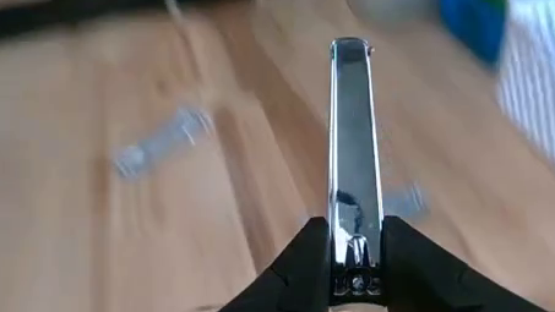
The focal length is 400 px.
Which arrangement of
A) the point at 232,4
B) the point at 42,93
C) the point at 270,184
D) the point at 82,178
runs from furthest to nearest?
1. the point at 232,4
2. the point at 42,93
3. the point at 82,178
4. the point at 270,184

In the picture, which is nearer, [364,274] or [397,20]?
[364,274]

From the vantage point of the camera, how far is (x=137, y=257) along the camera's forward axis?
0.26 m

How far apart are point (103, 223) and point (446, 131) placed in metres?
0.26

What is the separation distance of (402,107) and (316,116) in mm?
73

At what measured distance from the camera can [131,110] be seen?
37.0 cm

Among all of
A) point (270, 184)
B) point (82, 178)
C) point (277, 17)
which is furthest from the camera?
point (277, 17)

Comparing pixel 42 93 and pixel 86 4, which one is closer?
pixel 42 93

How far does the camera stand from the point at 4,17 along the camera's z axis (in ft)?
1.60

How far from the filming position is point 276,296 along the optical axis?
0.207 ft

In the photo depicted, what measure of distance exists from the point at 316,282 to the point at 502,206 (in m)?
0.23

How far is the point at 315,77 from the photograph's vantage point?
0.37 m

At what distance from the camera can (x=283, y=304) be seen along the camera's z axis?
0.199 feet

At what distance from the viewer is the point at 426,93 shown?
337 mm

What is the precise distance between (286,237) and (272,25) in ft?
0.90

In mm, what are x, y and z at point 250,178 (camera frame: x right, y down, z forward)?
(-19, 16, 298)

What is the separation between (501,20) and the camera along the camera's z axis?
31.8cm

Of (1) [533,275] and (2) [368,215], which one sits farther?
(1) [533,275]

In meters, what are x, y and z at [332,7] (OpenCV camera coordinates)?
(0.065, -0.171, 0.459)

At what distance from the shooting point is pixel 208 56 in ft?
1.36

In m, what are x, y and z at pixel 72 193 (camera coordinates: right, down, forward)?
(-0.150, 0.028, 0.309)

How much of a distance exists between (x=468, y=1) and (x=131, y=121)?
320mm

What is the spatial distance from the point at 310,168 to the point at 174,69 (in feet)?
0.64
